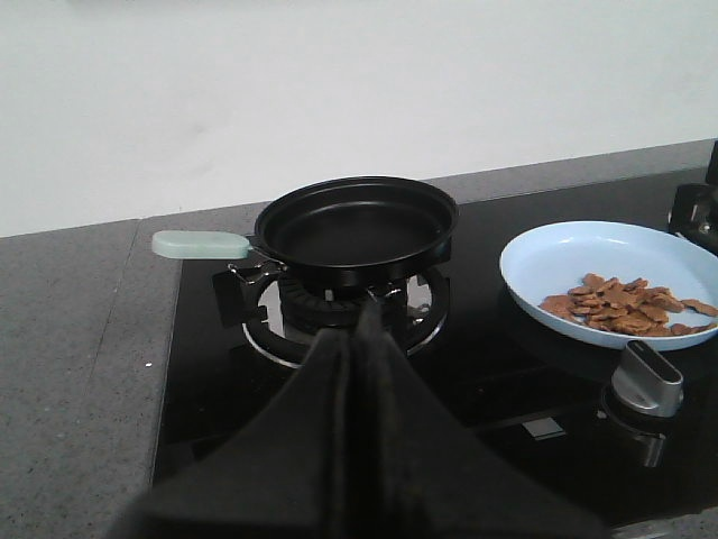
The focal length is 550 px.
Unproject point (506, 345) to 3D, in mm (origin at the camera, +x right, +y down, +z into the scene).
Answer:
(114, 78, 428)

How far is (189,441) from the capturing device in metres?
0.36

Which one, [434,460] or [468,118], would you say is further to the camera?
[468,118]

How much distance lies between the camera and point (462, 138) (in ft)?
2.40

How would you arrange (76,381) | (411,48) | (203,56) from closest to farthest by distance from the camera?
1. (76,381)
2. (203,56)
3. (411,48)

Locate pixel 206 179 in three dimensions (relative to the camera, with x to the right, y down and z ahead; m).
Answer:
(-0.190, -0.081, 0.683)

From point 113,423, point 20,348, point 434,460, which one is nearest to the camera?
point 434,460

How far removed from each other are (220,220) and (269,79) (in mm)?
177

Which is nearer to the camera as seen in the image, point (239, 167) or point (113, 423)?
point (113, 423)

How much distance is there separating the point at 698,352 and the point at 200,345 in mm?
381

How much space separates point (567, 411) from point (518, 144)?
0.47m

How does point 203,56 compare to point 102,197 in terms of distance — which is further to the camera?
point 102,197

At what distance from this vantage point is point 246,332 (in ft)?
1.49

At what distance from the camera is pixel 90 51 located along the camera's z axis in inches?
23.10

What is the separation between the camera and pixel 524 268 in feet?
1.64

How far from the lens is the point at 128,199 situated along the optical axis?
673 millimetres

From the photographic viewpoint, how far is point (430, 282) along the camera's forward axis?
491mm

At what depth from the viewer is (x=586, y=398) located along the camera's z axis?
37.4cm

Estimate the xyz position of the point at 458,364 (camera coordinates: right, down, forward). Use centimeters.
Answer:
(7.3, 8.9, 41.2)

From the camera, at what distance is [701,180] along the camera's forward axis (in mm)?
684

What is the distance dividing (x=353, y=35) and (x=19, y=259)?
448mm

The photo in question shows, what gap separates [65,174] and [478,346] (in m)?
0.51

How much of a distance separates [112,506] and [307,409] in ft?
1.01
